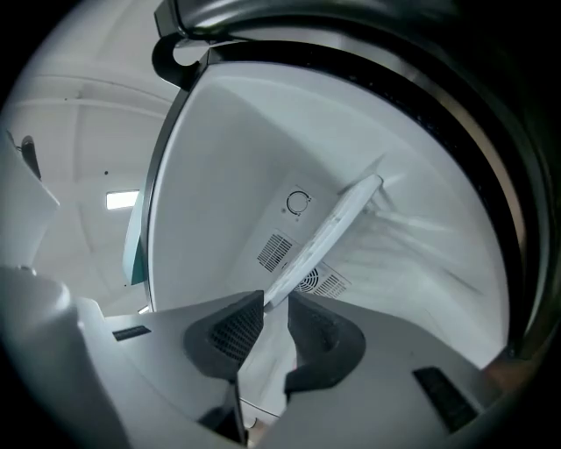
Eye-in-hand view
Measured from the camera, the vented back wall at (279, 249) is 27.3 cm away.
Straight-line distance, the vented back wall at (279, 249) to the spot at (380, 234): 19.4 cm.
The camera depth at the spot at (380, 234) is 19.3 cm.
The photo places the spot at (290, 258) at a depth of 26.7 cm.
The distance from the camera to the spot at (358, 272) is 22.4 cm.
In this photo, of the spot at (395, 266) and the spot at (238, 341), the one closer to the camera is the spot at (238, 341).
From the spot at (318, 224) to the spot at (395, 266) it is 16.9 cm.
